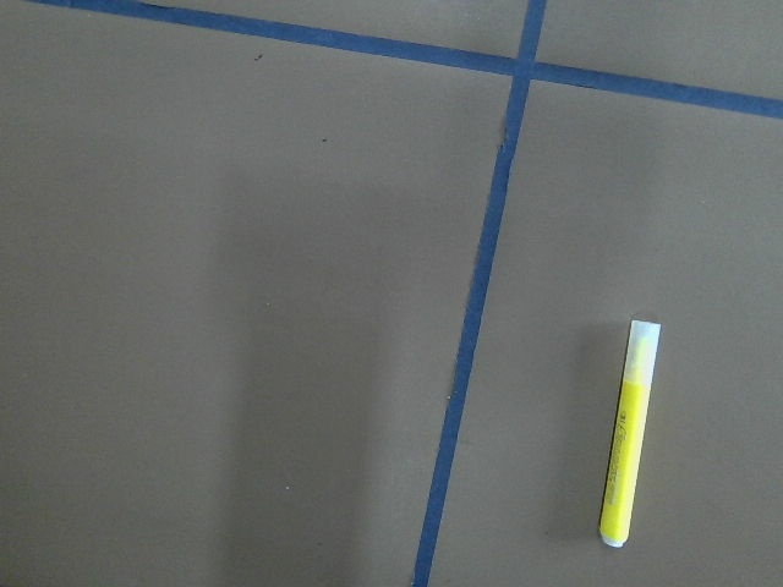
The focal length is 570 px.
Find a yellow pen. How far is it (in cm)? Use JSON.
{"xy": [642, 339], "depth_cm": 32.7}
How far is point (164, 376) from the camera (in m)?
0.36
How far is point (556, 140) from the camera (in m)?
0.33
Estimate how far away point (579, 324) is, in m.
0.34
